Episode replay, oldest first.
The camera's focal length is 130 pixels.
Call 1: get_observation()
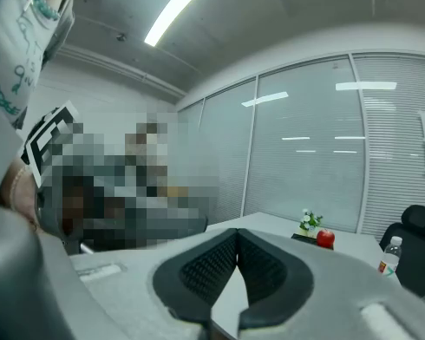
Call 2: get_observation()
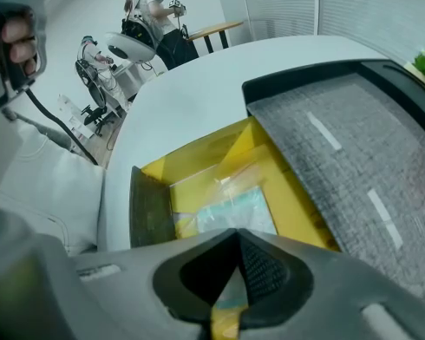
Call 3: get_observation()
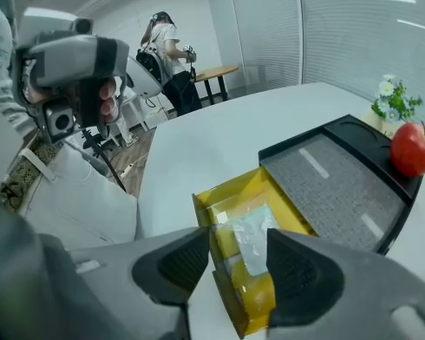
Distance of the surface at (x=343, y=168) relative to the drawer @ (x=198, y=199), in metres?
0.23 metres.
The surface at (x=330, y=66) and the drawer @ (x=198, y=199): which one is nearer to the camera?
The drawer @ (x=198, y=199).
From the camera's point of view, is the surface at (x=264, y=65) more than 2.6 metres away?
No.
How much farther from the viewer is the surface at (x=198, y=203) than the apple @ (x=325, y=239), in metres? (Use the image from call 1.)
1.67 metres.
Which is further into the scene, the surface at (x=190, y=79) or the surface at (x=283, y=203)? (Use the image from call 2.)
The surface at (x=190, y=79).
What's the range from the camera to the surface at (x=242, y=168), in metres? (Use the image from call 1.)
1.49 metres.
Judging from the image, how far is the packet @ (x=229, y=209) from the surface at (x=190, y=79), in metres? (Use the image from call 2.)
0.34 metres.
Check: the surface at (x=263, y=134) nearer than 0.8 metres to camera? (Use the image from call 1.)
No.
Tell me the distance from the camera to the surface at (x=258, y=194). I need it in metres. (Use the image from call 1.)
1.29 metres.
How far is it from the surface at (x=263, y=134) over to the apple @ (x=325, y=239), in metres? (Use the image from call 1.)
1.16 metres.
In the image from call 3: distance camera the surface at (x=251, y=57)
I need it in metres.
1.24 metres.
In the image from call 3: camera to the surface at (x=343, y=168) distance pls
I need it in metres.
0.14 metres.
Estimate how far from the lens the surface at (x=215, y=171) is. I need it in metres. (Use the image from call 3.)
0.30 metres.
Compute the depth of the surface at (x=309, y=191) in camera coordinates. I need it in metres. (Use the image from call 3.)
0.14 metres.
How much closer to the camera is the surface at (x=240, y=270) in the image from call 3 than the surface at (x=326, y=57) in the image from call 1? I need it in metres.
0.60 metres.
